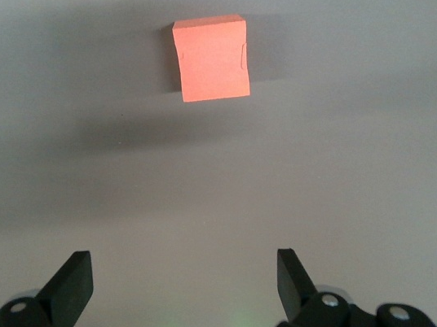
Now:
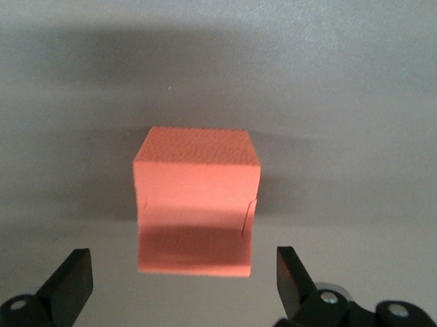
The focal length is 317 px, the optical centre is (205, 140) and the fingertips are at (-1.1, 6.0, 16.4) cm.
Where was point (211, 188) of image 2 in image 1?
[220, 41]
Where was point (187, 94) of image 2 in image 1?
out of view
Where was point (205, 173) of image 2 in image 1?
[214, 30]
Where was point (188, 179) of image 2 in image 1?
[204, 35]
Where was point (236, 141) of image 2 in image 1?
[230, 16]
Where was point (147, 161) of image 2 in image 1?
[180, 28]
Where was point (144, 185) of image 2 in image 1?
[180, 43]
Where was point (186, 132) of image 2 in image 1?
[198, 18]
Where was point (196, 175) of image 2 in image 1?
[208, 32]
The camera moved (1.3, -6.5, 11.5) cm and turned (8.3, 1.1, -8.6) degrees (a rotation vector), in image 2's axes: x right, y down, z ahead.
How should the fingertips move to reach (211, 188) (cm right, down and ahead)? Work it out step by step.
Match in image 1: (220, 41)
Lens distortion: small
Without the rotation = (220, 41) rotated by (-8.3, -1.1, 8.6) degrees = (224, 92)
Parallax in y = 92 − 188 = -96 px
Pixels from centre = 92 − 140 = -48 px
Depth = (focal length × move down − pixels from centre × move ahead) / parallax = (317 × (-6.5) − (-48) × 11.5) / (-96) = (-2060.5 − (-552)) / (-96) = -1508.5 / (-96) = 15.7 cm
Right of the camera = (x − centre x) × depth / focal length = (211 − 205) × 15.7 / 317 = 0.3 cm
Down from the camera = (y − centre y) × depth / focal length = (188 − 140) × 15.7 / 317 = 2.4 cm
Offset = (right, down, depth) − fingertips = (0.3, 2.4, 15.7) − (-1.1, 6.0, 16.4) = (1.4, -3.6, -0.7) cm
Would closing now pinch that exact spot? no
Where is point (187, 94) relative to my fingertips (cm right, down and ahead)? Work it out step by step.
Match in image 1: out of view, so can't triangulate
Depth ≈ 19.6 cm
Right of the camera = (x − centre x) × depth / focal length = (187 − 205) × 19.6 / 317 = -1.1 cm
Down from the camera = (y − centre y) × depth / focal length = (94 − 140) × 19.6 / 317 = -2.8 cm
Offset = (right, down, depth) − fingertips = (-1.1, -2.8, 19.6) − (-1.1, 6.0, 16.4) = (0.0, -8.8, 3.2) cm
Would closing now pinch that exact spot? no
